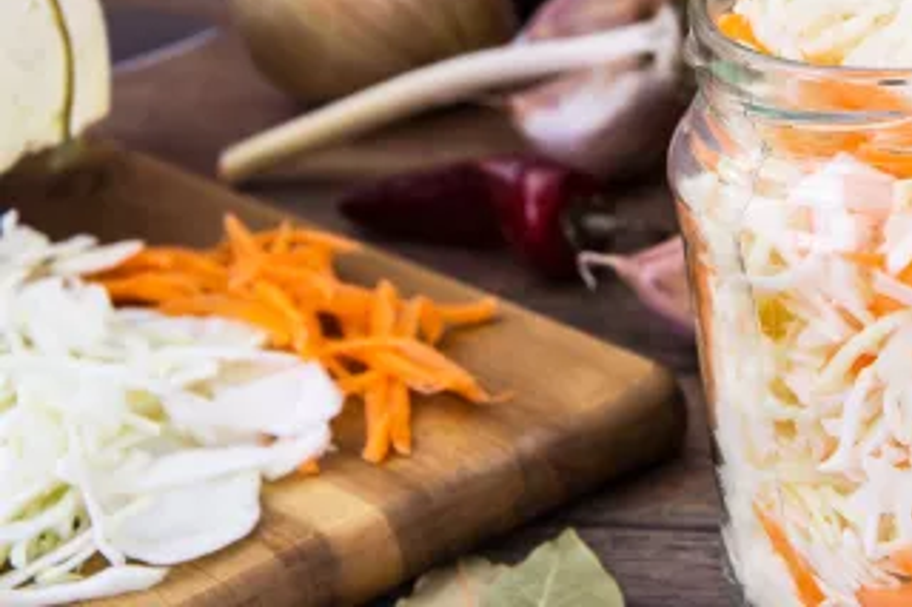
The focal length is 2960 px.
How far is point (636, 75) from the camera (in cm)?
66.1
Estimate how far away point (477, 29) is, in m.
0.728
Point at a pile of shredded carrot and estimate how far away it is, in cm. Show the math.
Pixel: (314, 317)
Opposite edges: (146, 249), (491, 397)
Size in pixels = sqrt((491 - 146)**2 + (397 - 249)**2) = 375 px
Physical size ~ 7.4 cm
Depth = focal length * physical size / size in pixels = 2960 * 7.4 / 375 = 58.4 cm
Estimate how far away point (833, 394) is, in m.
0.468
